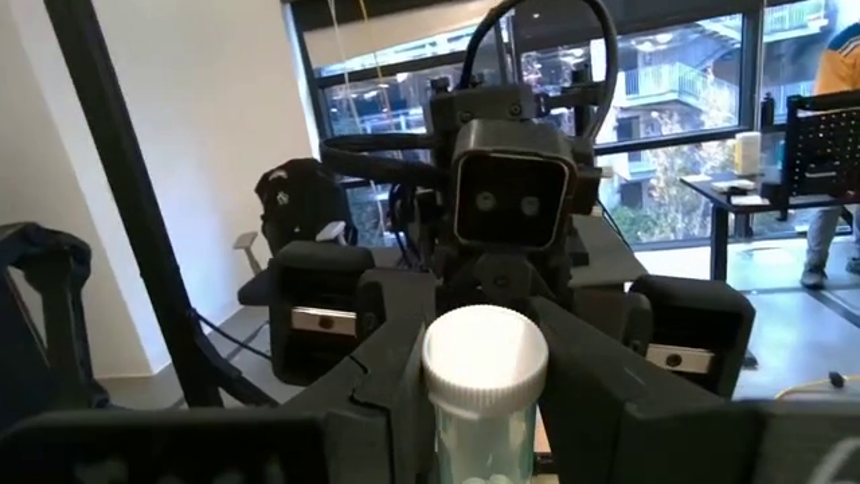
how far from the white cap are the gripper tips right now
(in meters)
0.020 m
